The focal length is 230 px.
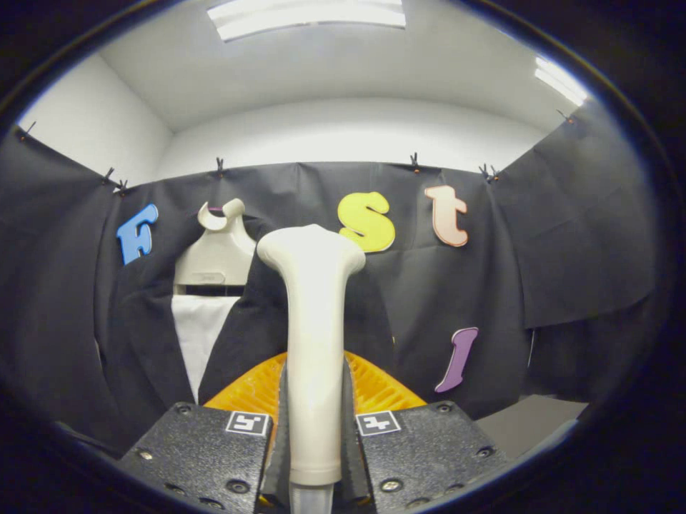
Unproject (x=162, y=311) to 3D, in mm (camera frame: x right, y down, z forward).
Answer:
(-197, 70, 189)

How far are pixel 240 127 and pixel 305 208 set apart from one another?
1206 mm

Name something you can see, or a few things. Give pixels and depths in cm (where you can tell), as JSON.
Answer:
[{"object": "cream garment steamer", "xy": [313, 322]}, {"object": "cream hanger", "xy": [216, 253]}, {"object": "dark suit jacket", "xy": [141, 336], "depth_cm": 16.3}]

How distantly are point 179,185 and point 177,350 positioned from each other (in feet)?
3.03

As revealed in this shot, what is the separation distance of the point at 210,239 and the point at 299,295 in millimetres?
186

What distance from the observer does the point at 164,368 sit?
16.1 centimetres

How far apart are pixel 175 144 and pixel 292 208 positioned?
1.61 meters

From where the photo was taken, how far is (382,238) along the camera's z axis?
2.513ft

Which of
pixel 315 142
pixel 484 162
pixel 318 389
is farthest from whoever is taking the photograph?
pixel 315 142

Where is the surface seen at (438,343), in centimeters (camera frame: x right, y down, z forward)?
(33.5, 33.6, 68.9)

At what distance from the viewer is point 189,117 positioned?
1279 millimetres

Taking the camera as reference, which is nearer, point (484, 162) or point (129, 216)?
point (129, 216)

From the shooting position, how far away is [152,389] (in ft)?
0.46

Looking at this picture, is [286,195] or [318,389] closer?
[318,389]

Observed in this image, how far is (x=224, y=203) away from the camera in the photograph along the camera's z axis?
0.78m

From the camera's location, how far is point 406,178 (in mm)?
858

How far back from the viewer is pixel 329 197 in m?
0.80

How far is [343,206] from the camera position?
2.579 ft
